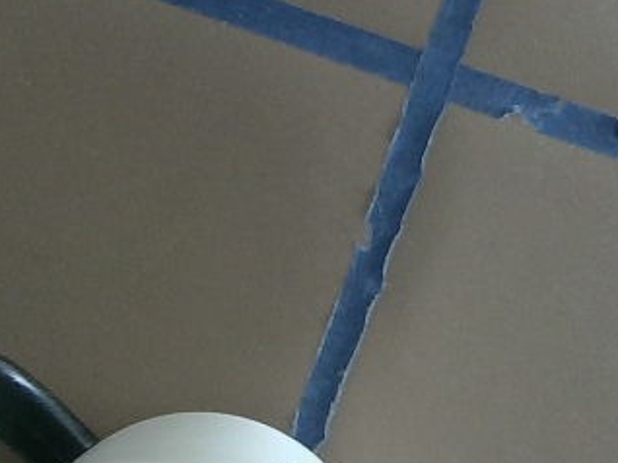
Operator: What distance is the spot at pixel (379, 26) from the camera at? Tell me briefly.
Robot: Roughly 9.0 inches.
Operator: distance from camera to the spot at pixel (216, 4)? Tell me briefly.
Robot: Around 9.0 inches.
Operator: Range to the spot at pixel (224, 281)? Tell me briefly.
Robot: About 9.0 inches.
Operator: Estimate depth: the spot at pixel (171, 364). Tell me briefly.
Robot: Roughly 9.0 inches.
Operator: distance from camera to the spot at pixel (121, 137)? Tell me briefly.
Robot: It's roughly 9.0 inches from the lens.
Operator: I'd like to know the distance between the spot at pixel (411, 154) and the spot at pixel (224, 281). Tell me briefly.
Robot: That's roughly 2.2 inches.
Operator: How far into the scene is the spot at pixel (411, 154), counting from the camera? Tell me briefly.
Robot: I'd estimate 9.0 inches.
